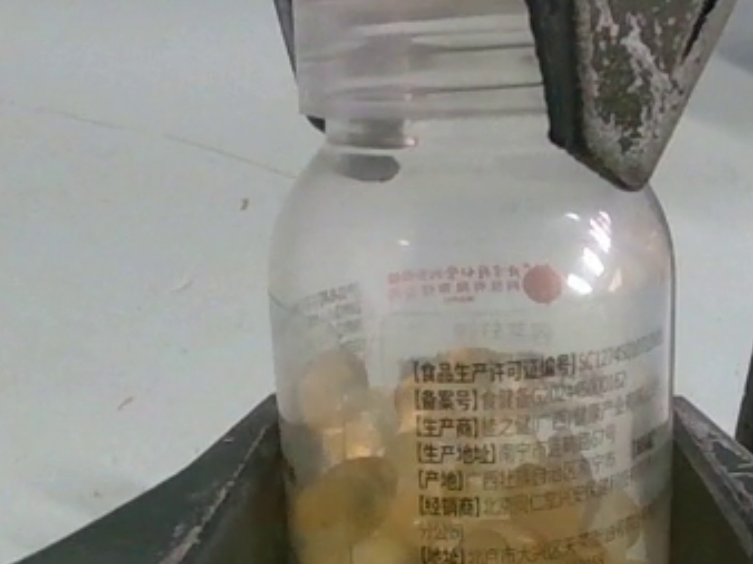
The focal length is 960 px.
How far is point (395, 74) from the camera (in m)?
0.105
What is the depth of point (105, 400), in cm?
37.0
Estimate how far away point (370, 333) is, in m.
0.105
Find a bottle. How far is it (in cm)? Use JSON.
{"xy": [468, 261], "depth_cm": 10.3}
